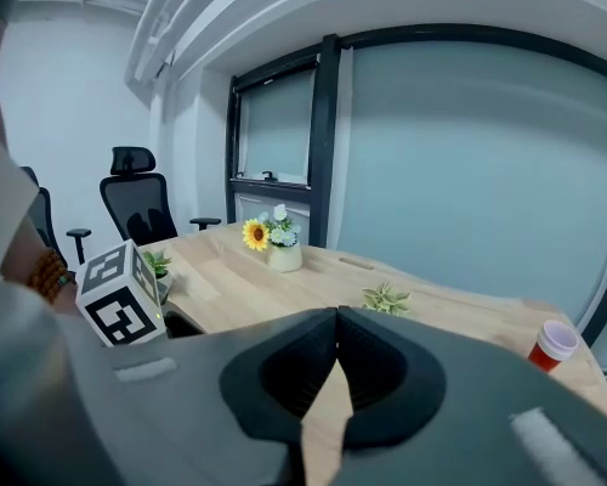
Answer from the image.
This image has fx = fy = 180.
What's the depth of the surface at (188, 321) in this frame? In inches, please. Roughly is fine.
around 11 in
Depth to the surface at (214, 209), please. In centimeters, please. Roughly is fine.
around 142 cm
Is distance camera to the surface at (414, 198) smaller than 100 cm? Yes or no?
yes
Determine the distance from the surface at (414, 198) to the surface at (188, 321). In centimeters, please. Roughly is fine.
around 87 cm
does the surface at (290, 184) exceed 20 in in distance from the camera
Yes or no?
yes
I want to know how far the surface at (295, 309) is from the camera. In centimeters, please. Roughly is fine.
around 41 cm
